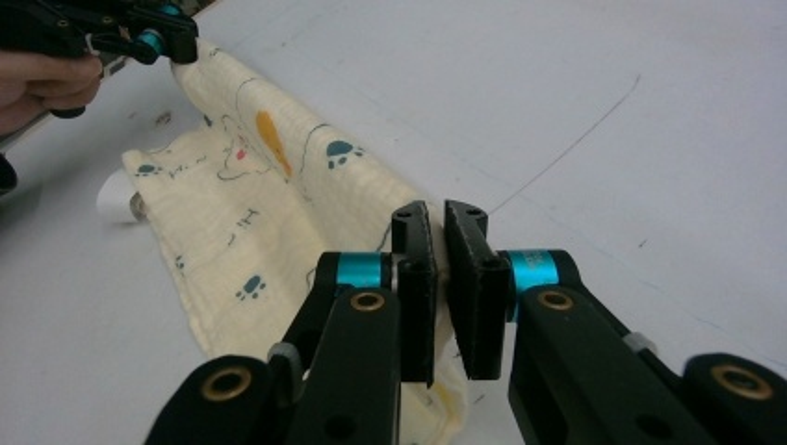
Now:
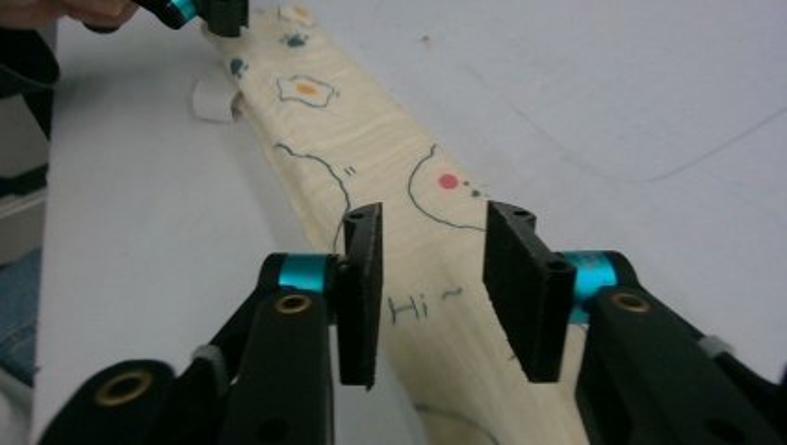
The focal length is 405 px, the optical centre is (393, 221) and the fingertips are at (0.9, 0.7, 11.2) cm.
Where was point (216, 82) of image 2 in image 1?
[119, 181]
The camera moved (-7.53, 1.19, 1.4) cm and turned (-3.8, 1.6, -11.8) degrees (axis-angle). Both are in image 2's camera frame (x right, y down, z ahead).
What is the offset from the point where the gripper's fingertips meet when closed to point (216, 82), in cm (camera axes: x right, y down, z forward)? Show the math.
In image 1: (119, 181)
Lens distortion: small
Without the rotation = (119, 181) rotated by (3.8, -1.6, 11.8) degrees = (116, 94)
Parallax in x = 116 − 216 = -100 px
Pixels from centre = 116 − 393 = -277 px
Depth = (focal length × move right − pixels from centre × move ahead) ÷ parallax = (405 × (-7.53) − (-277) × 1.4) ÷ (-100) = (-3049.65 − (-387.8)) ÷ (-100) = -2661.85 ÷ (-100) = 26.6 cm
Right of the camera = (x − centre x) × depth ÷ focal length = (216 − 393) × 26.6 ÷ 405 = -11.6 cm
Down from the camera = (y − centre y) × depth ÷ focal length = (82 − 221) × 26.6 ÷ 405 = -9.1 cm
From the fingertips = (right, down, depth) − fingertips = (-11.6, -9.1, 26.6) − (0.9, 0.7, 11.2) = (-12.5, -9.8, 15.4) cm
Between the fingers? no
